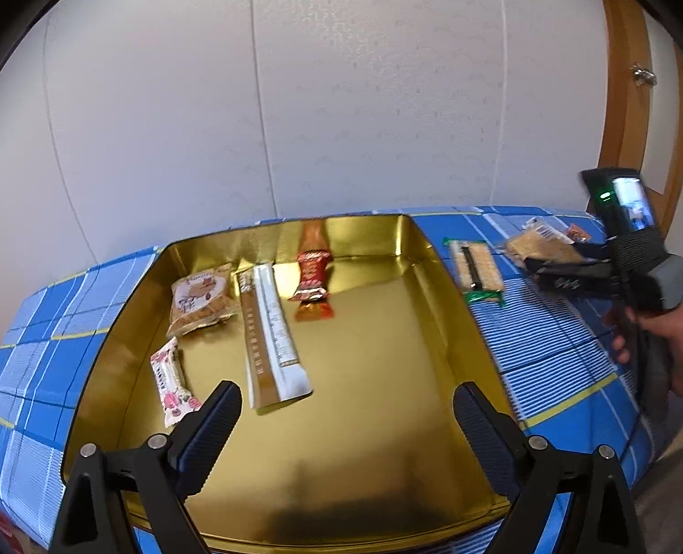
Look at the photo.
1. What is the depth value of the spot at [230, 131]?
about 0.337 meters
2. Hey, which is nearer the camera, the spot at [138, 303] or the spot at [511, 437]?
the spot at [511, 437]
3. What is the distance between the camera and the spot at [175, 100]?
about 0.285 meters
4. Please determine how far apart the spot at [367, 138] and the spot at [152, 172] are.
about 0.335 meters
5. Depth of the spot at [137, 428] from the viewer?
about 0.152 meters
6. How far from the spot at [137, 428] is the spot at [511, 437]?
about 0.245 meters
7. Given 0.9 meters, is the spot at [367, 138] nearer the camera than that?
yes
